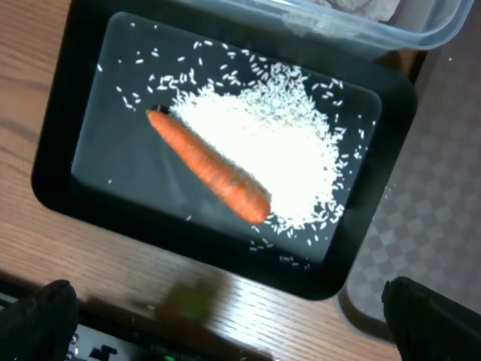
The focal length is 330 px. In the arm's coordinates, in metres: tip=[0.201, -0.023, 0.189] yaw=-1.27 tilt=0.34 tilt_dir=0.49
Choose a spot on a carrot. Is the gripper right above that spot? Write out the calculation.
Carrot: at (235, 189)
Going straight down, the gripper lands at: (241, 197)
Error right in the image ≈ -0.004 m
Error up in the image ≈ 0.008 m
Image right, in the arm's axes = (cos(yaw), sin(yaw)) = (cos(-1.27), sin(-1.27)) = (0.296, -0.955)
Image up, in the arm's axes = (-sin(yaw), cos(yaw)) = (0.955, 0.296)
Move = error right × image right + error up × image up = -0.004 × (0.296, -0.955) + 0.008 × (0.955, 0.296) = (0.006, 0.006) m
New position = tip + move = (0.201, -0.023) + (0.006, 0.006) = (0.207, -0.017) m
Distance to move = √(0.006² + 0.006²) = 0.008 m
Lined up (within 0.02 m)? 0.008 < 0.02, so yes
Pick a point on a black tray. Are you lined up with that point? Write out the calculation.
Black tray: at (139, 205)
Going straight down, the gripper lands at: (241, 197)
Error right in the image ≈ -0.094 m
Error up in the image ≈ -0.014 m
Image right, in the arm's axes = (cos(yaw), sin(yaw)) = (cos(-1.27), sin(-1.27)) = (0.296, -0.955)
Image up, in the arm's axes = (-sin(yaw), cos(yaw)) = (0.955, 0.296)
Move = error right × image right + error up × image up = -0.094 × (0.296, -0.955) + (-0.014) × (0.955, 0.296) = (-0.041, 0.086) m
New position = tip + move = (0.201, -0.023) + (-0.041, 0.086) = (0.160, 0.063) m
Distance to move = √((-0.041)² + 0.086²) = 0.095 m
Lined up (within 0.02 m)? 0.095 ≥ 0.02, so no
